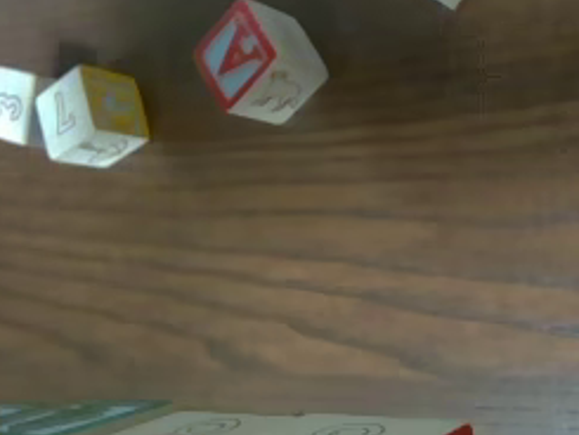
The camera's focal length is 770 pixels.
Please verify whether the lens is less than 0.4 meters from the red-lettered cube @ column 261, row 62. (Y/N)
Y
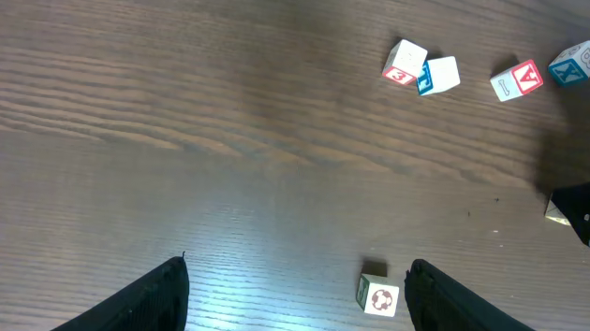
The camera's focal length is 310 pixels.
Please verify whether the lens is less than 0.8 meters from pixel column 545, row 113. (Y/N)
Y
